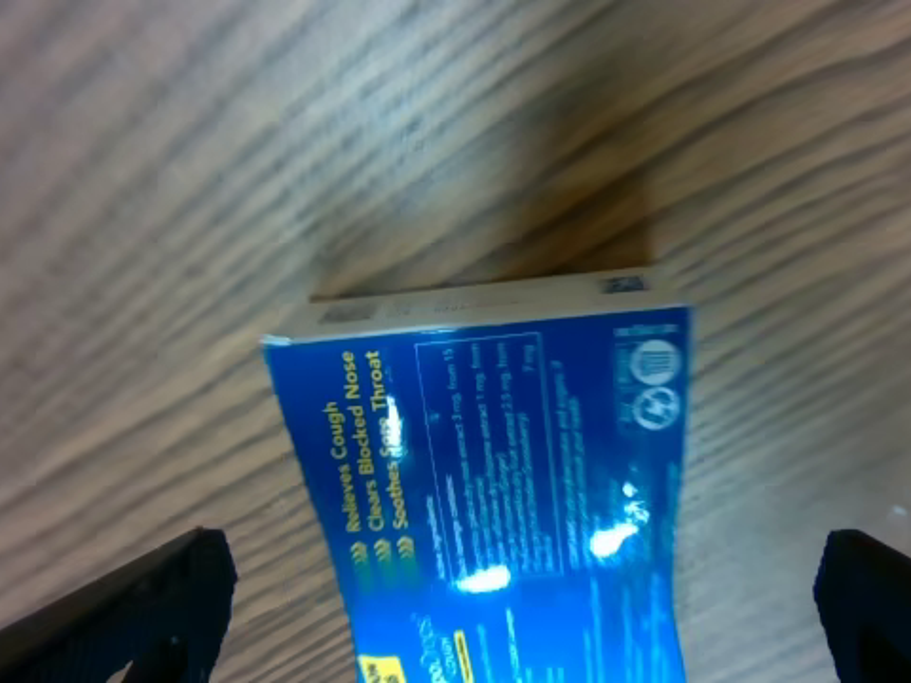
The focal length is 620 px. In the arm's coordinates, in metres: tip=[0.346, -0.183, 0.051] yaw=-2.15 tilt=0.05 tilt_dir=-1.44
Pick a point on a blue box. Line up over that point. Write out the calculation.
Blue box: pixel (481, 399)
Where the gripper would land: (510, 455)
Gap right in the image ≈ -0.006 m
Gap up in the image ≈ 0.011 m
Image right, in the arm's axes = (cos(yaw), sin(yaw)) = (cos(-2.15), sin(-2.15)) = (-0.547, -0.837)
Image up, in the arm's axes = (-sin(yaw), cos(yaw)) = (0.837, -0.547)
Move = gap right × image right + gap up × image up = -0.006 × (-0.547, -0.837) + 0.011 × (0.837, -0.547) = (0.012, -0.001) m
Target = tip + move = (0.346, -0.183) + (0.012, -0.001) = (0.358, -0.184) m
Length of the move = √(0.012² + (-0.001)²) = 0.012 m
Already lined up (within 0.02 m)? 0.012 < 0.02, so yes
